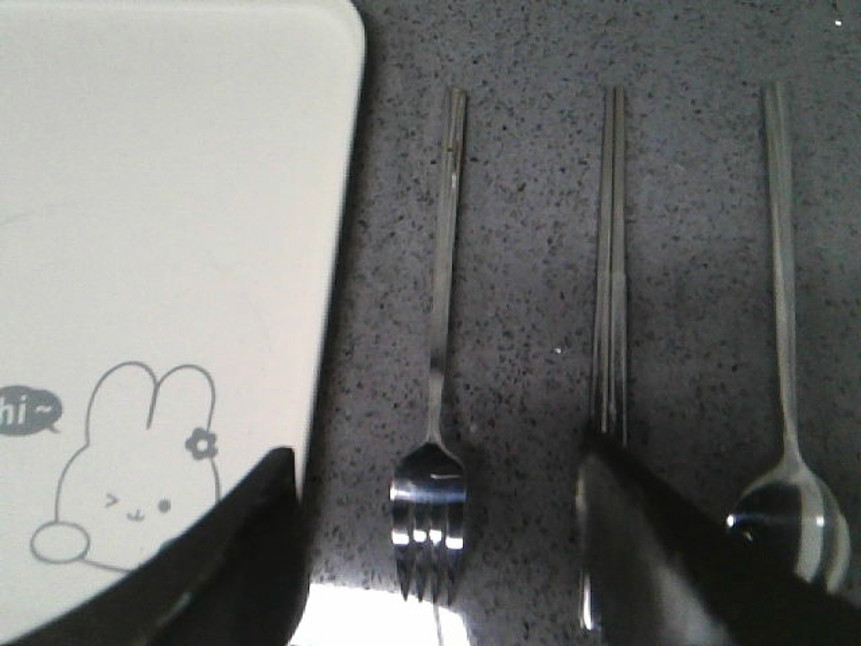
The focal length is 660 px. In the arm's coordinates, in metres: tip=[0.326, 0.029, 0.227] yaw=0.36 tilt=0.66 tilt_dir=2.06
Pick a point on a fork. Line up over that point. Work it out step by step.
Fork: at (428, 483)
Where the gripper would land: (474, 498)
Offset right in the image ≈ -0.014 m
Offset up in the image ≈ 0.005 m
Image right, in the arm's axes = (cos(yaw), sin(yaw)) = (cos(0.36), sin(0.36)) = (0.936, 0.352)
Image up, in the arm's axes = (-sin(yaw), cos(yaw)) = (-0.352, 0.936)
Move = offset right · image right + offset up · image up = -0.014 · (0.936, 0.352) + 0.005 · (-0.352, 0.936) = (-0.015, 0.000) m
Target = tip + move = (0.326, 0.029) + (-0.015, 0.000) = (0.311, 0.029) m
Length of the move = √((-0.015)² + 0.000²) = 0.015 m
Already lined up (within 0.02 m)? 0.015 < 0.02, so yes
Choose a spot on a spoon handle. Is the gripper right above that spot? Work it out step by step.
Spoon handle: at (775, 94)
Where the gripper would land: (474, 498)
Offset right in the image ≈ 0.117 m
Offset up in the image ≈ 0.144 m
Image right, in the arm's axes = (cos(yaw), sin(yaw)) = (cos(0.36), sin(0.36)) = (0.936, 0.352)
Image up, in the arm's axes = (-sin(yaw), cos(yaw)) = (-0.352, 0.936)
Move = offset right · image right + offset up · image up = 0.117 · (0.936, 0.352) + 0.144 · (-0.352, 0.936) = (0.059, 0.176) m
Target = tip + move = (0.326, 0.029) + (0.059, 0.176) = (0.385, 0.205) m
Length of the move = √(0.059² + 0.176²) = 0.186 m
Lined up (within 0.02 m)? 0.186 ≥ 0.02, so no
